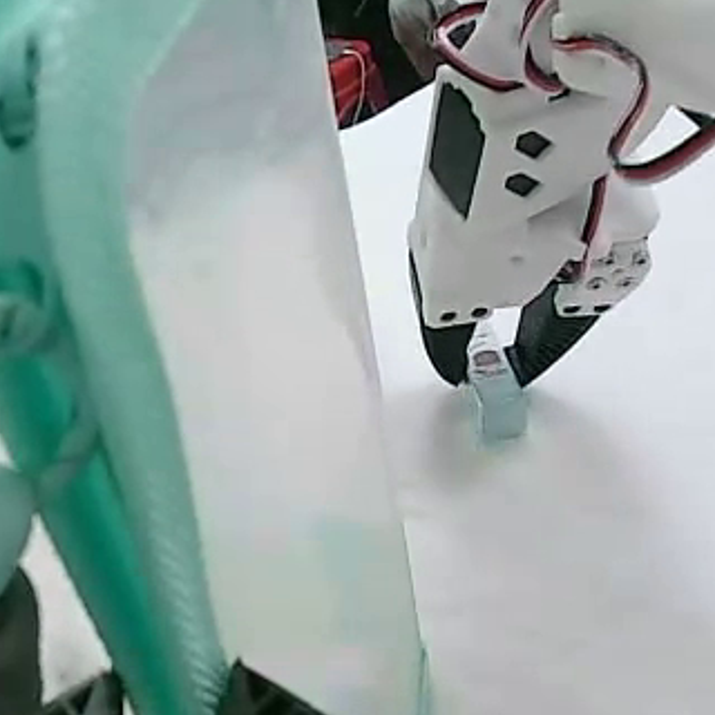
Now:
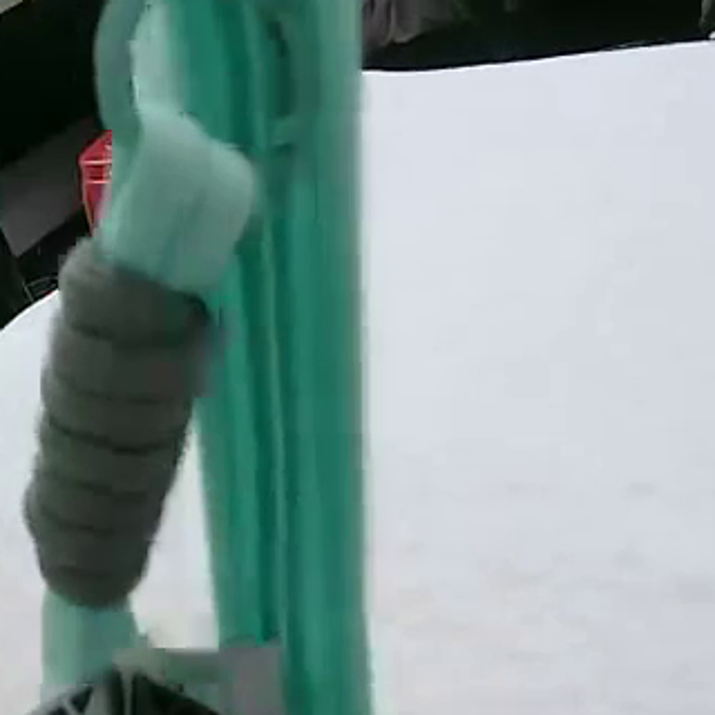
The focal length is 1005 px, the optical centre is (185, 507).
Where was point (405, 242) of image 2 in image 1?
hidden
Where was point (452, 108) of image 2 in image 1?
hidden
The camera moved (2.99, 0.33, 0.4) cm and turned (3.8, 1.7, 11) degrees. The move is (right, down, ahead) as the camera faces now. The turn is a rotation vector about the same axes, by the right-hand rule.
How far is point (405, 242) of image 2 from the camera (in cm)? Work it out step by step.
Match in image 1: hidden, so can't triangulate
Estimated depth ≈ 49.4 cm
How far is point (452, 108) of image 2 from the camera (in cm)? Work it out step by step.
Match in image 1: hidden, so can't triangulate
Estimated depth ≈ 60.8 cm
